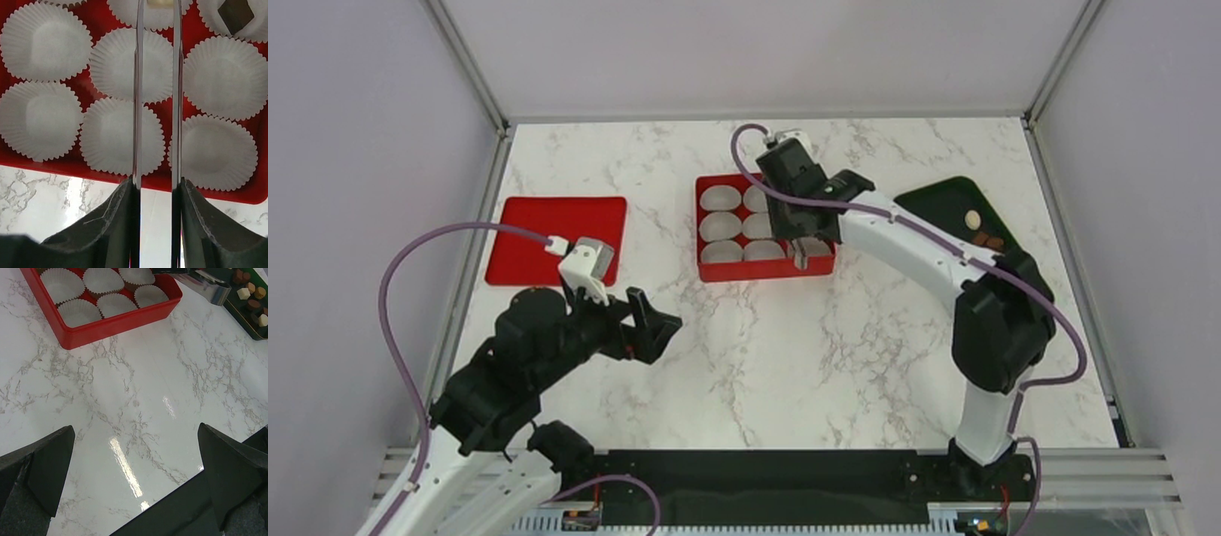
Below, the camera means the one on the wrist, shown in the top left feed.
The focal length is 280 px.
- Compute the lateral displacement of the dark brown chocolate located at (236, 12) from the center of the fingertips. I need it in cm. Digits only. Use signs: + is right.
= +6.7
- How far does the hand have to reach forward to get level with the dark brown chocolate located at (236, 12) (cm)? Digits only.
= 15.3
